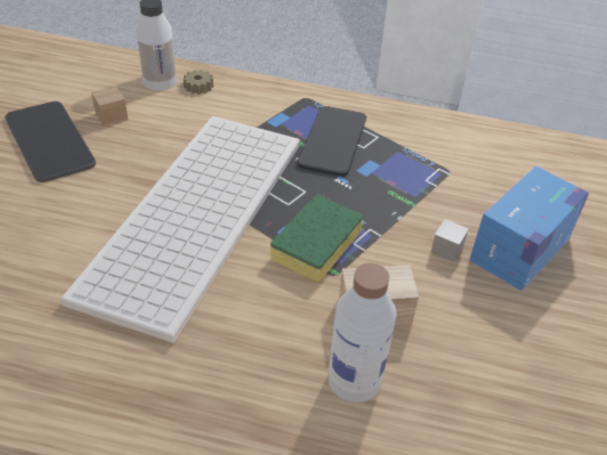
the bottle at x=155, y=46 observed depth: 99.8cm.
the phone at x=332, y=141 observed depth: 96.2cm.
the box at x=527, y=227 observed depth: 75.9cm.
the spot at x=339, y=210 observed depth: 83.5cm.
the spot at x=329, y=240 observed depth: 79.8cm.
